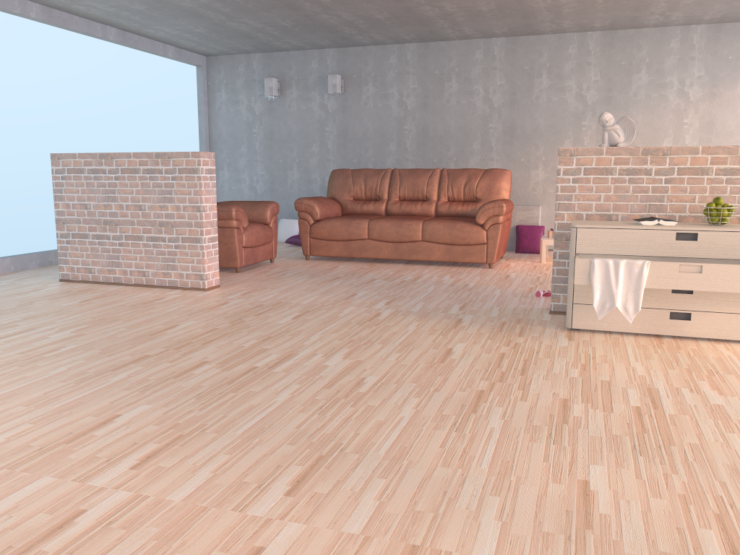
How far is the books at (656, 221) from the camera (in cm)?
361.4
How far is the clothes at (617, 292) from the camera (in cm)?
337.9
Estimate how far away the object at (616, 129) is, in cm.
395.0
